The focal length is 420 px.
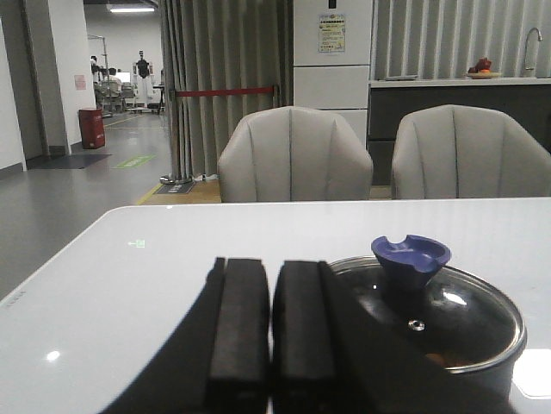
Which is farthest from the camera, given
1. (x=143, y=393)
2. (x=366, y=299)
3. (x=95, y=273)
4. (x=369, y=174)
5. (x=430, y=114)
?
(x=430, y=114)

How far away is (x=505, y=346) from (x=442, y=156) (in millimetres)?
1124

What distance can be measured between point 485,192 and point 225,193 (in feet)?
2.639

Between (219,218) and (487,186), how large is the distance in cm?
91.2

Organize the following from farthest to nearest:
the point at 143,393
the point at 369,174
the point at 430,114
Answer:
1. the point at 430,114
2. the point at 369,174
3. the point at 143,393

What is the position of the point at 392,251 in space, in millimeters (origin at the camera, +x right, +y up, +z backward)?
(96, -52, -349)

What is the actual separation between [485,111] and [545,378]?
112.1 centimetres

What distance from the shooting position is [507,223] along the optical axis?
0.769 meters

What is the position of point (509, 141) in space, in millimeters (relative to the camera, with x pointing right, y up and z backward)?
(703, 141, -1284)

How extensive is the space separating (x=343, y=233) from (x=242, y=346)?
26.52 inches

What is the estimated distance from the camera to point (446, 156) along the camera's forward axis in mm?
1338

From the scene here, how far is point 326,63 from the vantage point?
298.3cm

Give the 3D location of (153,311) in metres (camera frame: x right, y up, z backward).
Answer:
(-0.146, -0.148, -0.506)

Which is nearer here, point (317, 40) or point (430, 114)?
point (430, 114)

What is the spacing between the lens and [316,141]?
1.349 meters

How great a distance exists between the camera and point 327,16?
2911mm

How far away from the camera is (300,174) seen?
1.366m

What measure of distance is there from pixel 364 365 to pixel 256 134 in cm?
128.8

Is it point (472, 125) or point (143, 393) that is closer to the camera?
point (143, 393)

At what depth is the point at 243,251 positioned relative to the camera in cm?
67.0

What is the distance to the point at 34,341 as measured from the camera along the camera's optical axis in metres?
0.455

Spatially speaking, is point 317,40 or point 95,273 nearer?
point 95,273

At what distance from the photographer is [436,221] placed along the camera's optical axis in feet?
2.578
